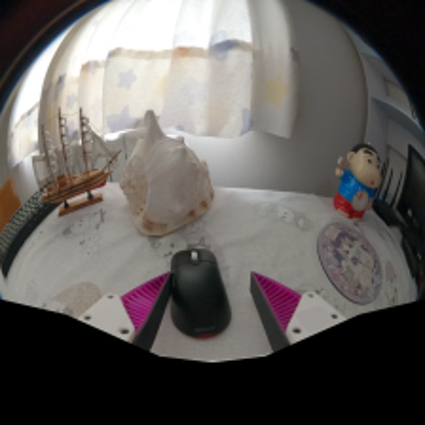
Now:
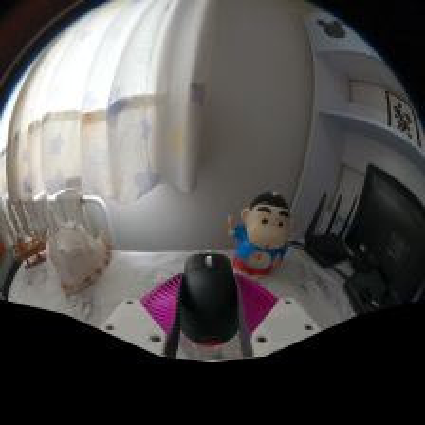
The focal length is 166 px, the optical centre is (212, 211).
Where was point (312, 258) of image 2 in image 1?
[379, 217]
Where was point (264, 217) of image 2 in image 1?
[369, 158]
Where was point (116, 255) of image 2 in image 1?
[219, 190]
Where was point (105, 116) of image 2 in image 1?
[205, 53]
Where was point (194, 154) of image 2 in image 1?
[295, 104]
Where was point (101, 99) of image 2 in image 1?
[198, 39]
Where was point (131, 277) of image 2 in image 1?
[251, 211]
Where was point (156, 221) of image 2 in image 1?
[241, 169]
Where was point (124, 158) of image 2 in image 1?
[235, 90]
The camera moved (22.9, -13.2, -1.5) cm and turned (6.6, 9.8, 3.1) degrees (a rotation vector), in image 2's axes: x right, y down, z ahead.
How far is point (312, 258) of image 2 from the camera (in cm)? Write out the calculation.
Same point in image 1: (379, 217)
Lens distortion: too large to triangulate
Depth ≈ 50.0 cm
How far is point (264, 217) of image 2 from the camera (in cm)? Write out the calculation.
Same point in image 1: (369, 158)
Lens distortion: too large to triangulate
Depth ≈ 33.9 cm
